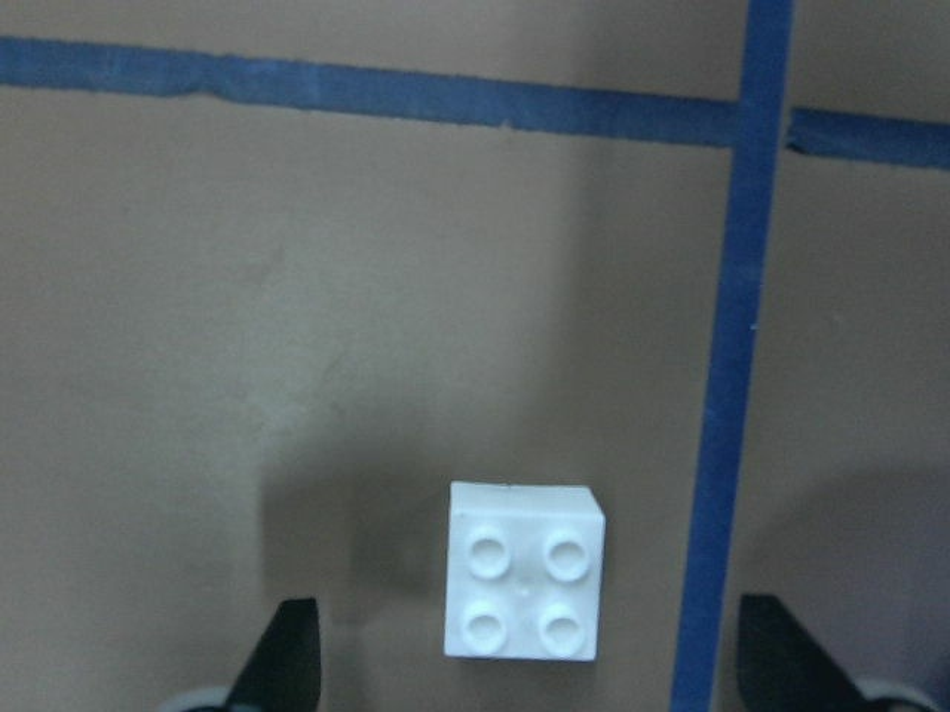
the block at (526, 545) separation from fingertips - 1 inch
